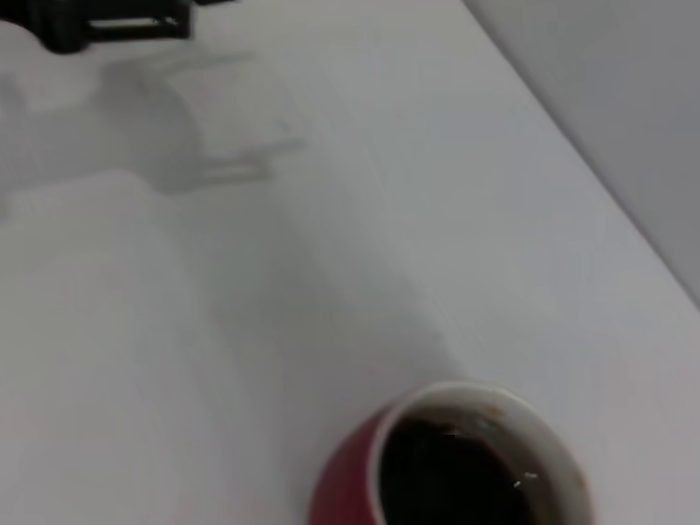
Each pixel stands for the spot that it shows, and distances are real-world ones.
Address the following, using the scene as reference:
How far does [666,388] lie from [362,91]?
0.769ft

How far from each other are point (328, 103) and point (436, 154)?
2.72 inches

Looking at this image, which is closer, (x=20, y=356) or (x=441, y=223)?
(x=20, y=356)

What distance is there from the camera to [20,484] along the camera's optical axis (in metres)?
0.27

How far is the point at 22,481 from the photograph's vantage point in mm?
272

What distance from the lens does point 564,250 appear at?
0.40 meters

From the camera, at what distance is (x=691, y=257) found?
1.286ft

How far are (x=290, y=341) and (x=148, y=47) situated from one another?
192 millimetres

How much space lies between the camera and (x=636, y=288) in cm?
39.7

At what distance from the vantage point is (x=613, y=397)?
35.7 cm

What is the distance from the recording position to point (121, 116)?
37.1 cm

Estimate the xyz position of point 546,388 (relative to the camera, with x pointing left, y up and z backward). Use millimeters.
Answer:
(-97, -62, -350)

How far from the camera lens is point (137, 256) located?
0.33 meters

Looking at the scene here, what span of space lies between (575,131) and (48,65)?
30.4 centimetres

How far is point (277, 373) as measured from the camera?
319 millimetres

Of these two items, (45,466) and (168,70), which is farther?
(168,70)

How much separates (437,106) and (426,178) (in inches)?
2.33

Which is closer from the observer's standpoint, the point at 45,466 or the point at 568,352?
the point at 45,466

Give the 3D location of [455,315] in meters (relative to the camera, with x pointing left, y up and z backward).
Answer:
(-0.053, -0.027, -0.359)

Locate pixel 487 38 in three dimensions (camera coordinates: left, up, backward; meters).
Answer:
(-0.092, 0.150, -0.479)

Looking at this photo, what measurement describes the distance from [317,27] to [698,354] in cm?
29.0
